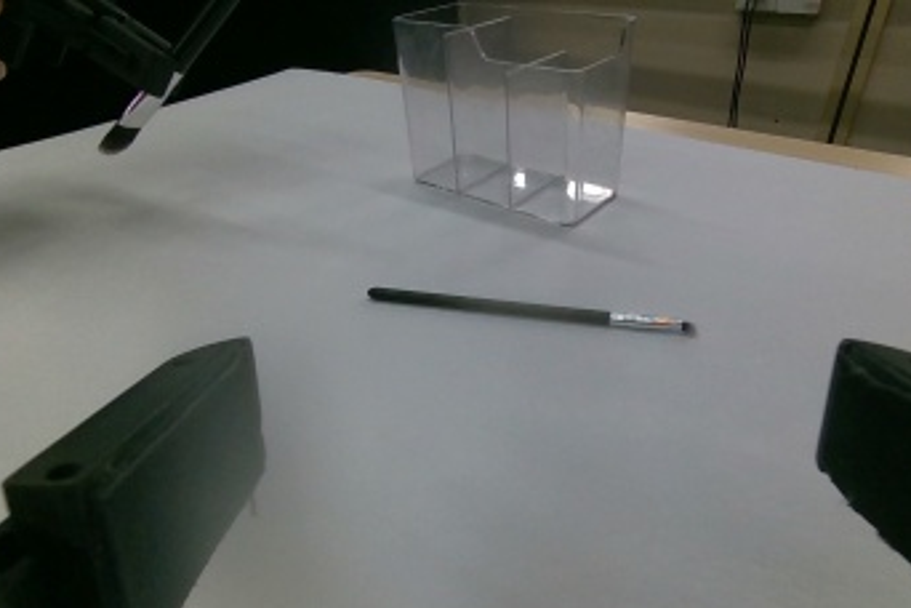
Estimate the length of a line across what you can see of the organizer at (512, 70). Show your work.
Actual size ≈ 13.1 cm
Edge pixels: (407, 105), (622, 122)
Size in pixels = √((622 - 407)² + (122 - 105)²) = 216 px
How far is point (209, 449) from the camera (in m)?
0.072
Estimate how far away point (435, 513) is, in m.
0.182
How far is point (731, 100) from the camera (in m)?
1.384
